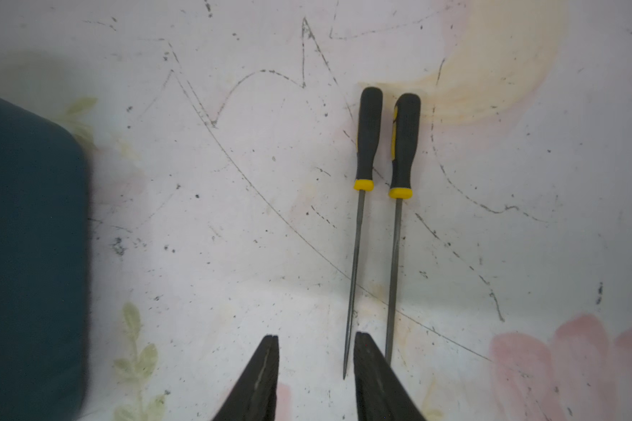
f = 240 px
Should you shift left or right to be lined up with the teal storage box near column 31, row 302? -> left
what's the forward distance to the teal storage box from the fingertips along the gripper's axis -> around 38 millimeters
